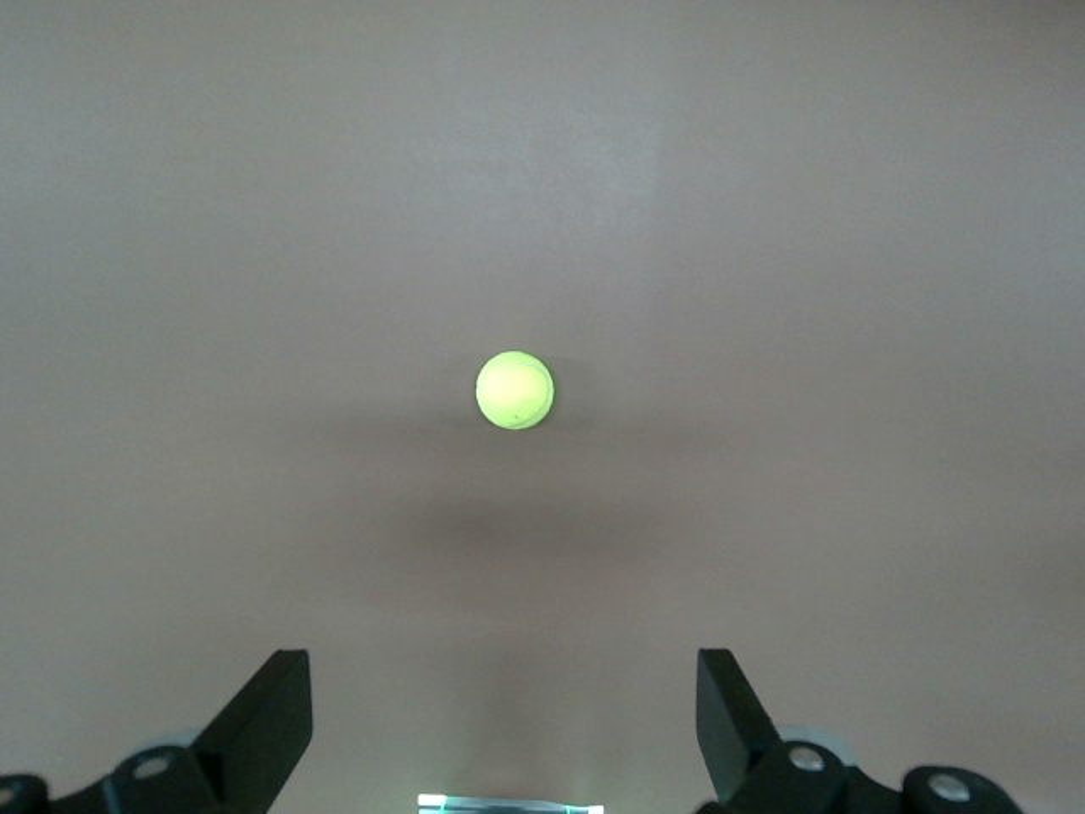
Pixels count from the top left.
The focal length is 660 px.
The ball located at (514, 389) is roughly 67 mm across.
